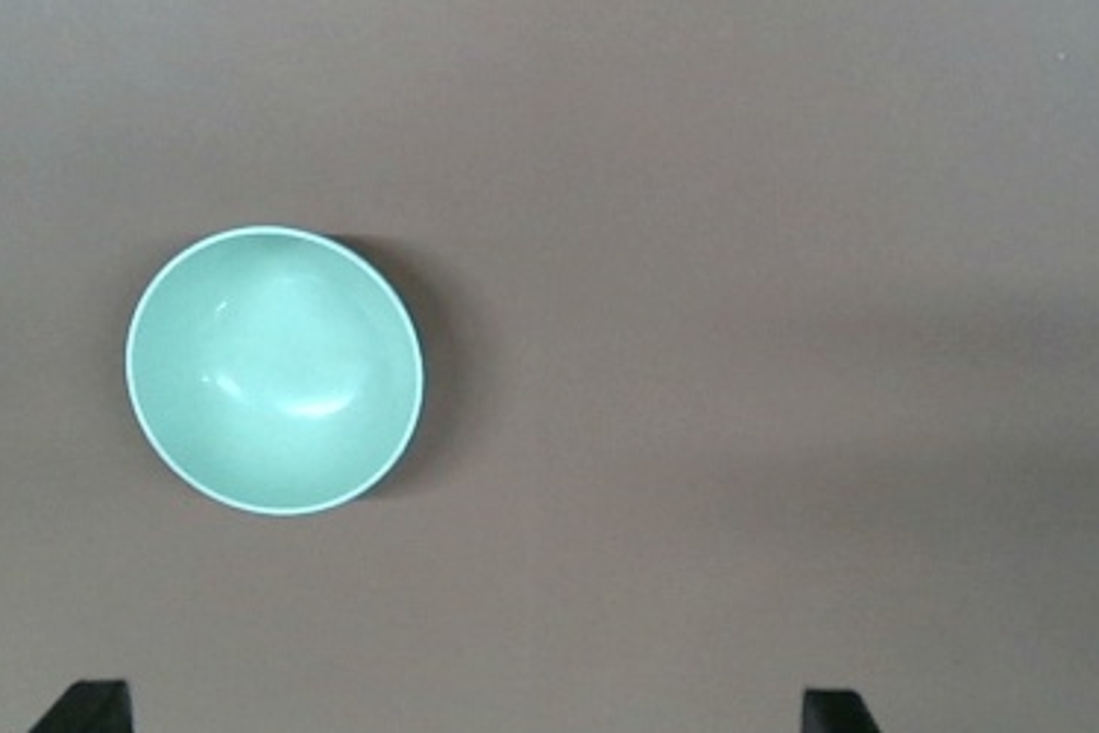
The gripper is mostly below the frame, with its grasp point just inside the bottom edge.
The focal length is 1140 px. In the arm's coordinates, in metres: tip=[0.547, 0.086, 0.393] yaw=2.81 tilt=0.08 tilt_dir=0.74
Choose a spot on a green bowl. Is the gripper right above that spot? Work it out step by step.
Green bowl: pixel (274, 353)
Spot straight below the gripper: (554, 271)
Offset right in the picture: about -0.138 m
Offset up in the picture: about -0.040 m
Picture right, in the arm's axes = (cos(yaw), sin(yaw)) = (cos(2.81), sin(2.81)) = (-0.946, 0.326)
Picture up, in the arm's axes = (-sin(yaw), cos(yaw)) = (-0.326, -0.946)
Move = offset right * picture right + offset up * picture up = -0.138 * (-0.946, 0.326) + (-0.040) * (-0.326, -0.946) = (0.144, -0.007) m
Goal = tip + move = (0.547, 0.086) + (0.144, -0.007) = (0.691, 0.079) m
Length of the move = sqrt(0.144^2 + (-0.007)^2) = 0.144 m
Lined up (within 0.02 m)? 0.144 >= 0.02, so no
